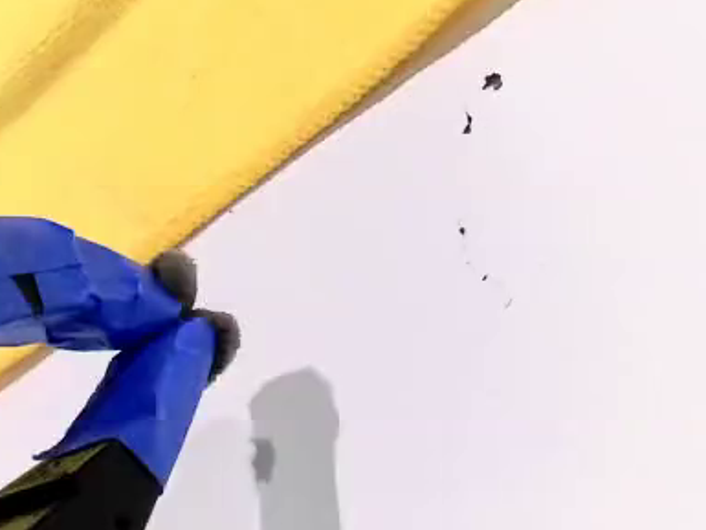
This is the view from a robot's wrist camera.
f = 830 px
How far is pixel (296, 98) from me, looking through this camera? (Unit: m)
I'd say 0.182 m.
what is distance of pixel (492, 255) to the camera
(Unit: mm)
145 mm from the camera.
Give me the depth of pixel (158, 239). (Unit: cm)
19.6 cm.
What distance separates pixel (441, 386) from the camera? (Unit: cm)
Somewhere near 14.3 cm.
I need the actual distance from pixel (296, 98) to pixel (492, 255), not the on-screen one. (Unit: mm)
Around 63 mm, point to point.
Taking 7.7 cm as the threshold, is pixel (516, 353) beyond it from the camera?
Yes.
